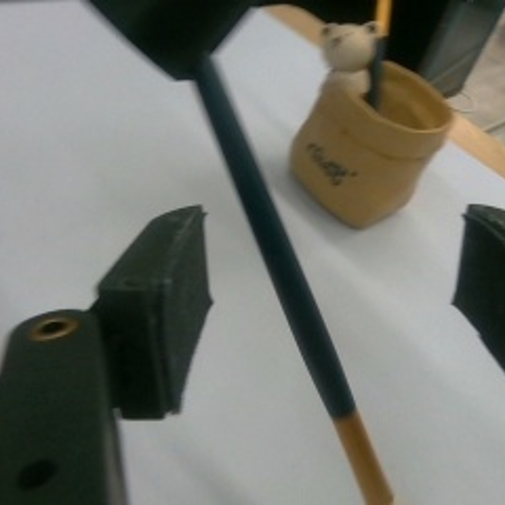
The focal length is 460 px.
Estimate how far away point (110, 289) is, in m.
0.067
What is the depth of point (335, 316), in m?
0.240
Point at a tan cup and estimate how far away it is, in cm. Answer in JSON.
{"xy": [362, 152], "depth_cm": 25.2}
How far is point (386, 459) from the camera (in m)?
0.196
